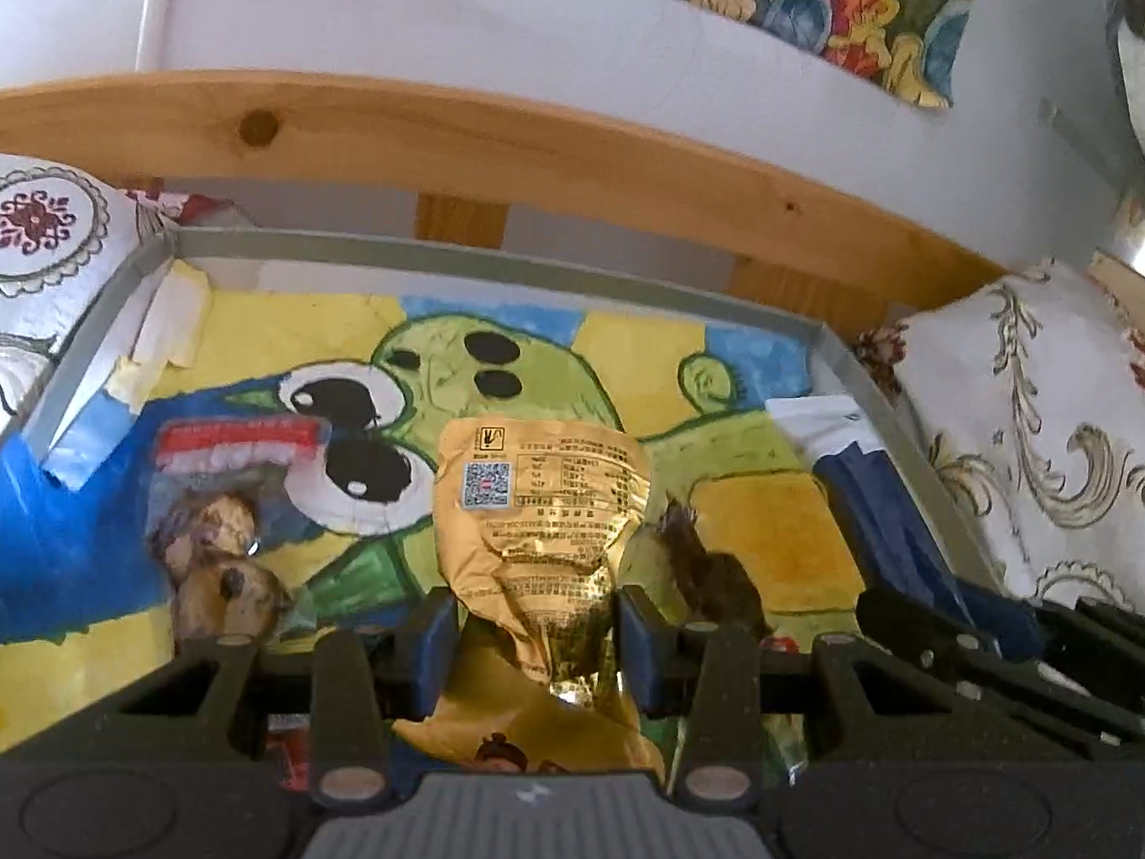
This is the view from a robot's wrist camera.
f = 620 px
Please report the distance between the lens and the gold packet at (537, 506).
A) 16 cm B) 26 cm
A)

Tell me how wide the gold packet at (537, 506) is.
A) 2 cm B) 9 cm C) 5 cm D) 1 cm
C)

